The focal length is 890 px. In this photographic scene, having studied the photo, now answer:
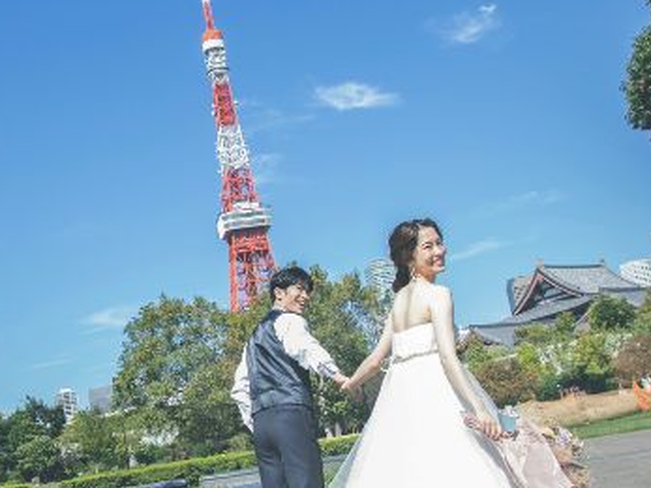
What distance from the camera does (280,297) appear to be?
17.5 ft

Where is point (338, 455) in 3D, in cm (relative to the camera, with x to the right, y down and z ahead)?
(18, 652, 2811)

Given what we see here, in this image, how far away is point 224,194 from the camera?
7049 cm

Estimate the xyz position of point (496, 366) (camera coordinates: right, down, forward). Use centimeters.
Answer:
(735, 560, 4297)

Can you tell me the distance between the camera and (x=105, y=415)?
5308cm

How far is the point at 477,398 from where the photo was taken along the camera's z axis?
4.33m

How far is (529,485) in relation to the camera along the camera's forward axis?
13.8ft

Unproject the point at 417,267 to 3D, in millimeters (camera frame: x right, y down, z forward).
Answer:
(427, 118, 4711)

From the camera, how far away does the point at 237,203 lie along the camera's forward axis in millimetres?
70340

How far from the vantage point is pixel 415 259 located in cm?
471

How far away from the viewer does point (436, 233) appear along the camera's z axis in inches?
186

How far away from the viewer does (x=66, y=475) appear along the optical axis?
59.2 metres
